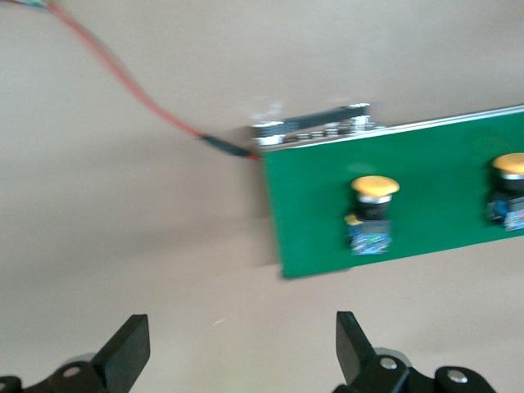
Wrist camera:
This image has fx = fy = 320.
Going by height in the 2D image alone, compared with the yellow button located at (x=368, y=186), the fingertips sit lower.
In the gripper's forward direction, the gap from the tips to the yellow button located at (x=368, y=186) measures 163 mm.
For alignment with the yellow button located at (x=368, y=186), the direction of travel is right.
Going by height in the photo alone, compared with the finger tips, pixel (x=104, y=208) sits higher.
